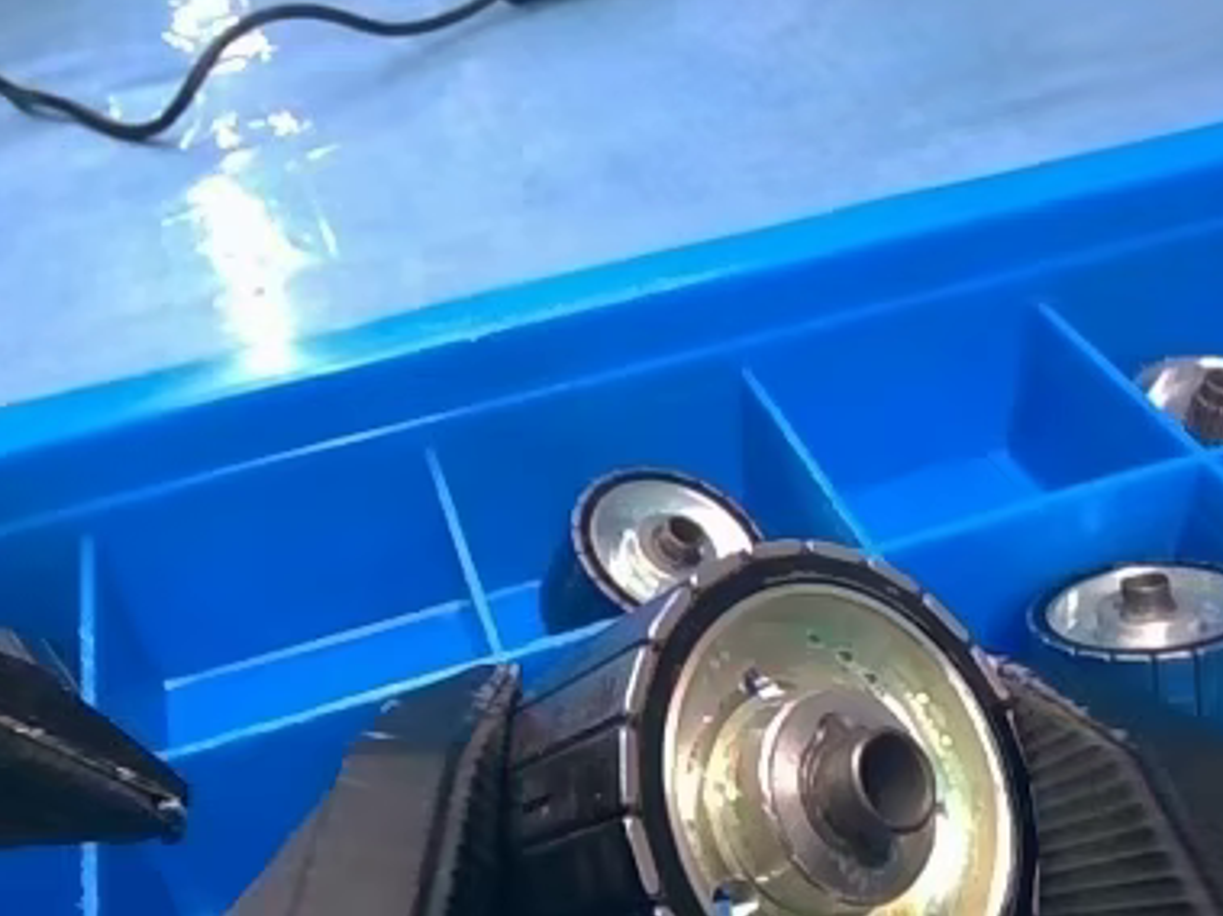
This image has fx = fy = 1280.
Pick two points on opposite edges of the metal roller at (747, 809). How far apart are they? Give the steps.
Real span ≈ 3.6 cm
Opposite edges: (514, 809), (1027, 809)
Apparent span = 1027 − 514 = 513 px
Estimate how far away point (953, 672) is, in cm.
9.4
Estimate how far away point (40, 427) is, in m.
0.172
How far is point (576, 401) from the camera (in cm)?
19.5
